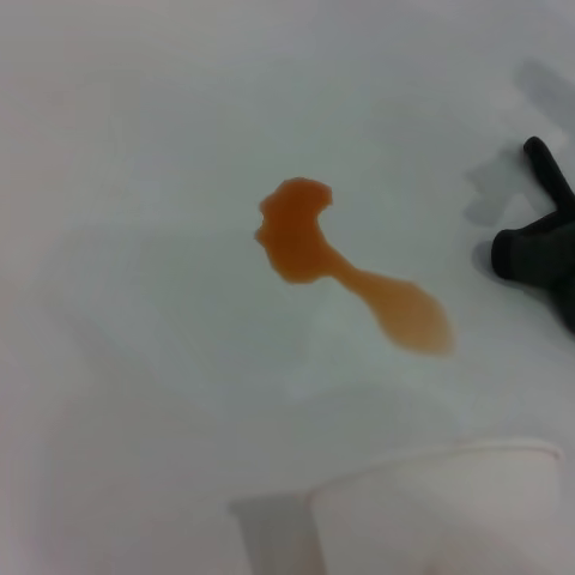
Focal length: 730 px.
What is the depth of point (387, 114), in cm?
37.2
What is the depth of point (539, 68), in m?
0.462
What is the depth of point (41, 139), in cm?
27.8
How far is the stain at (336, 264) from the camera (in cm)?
29.9
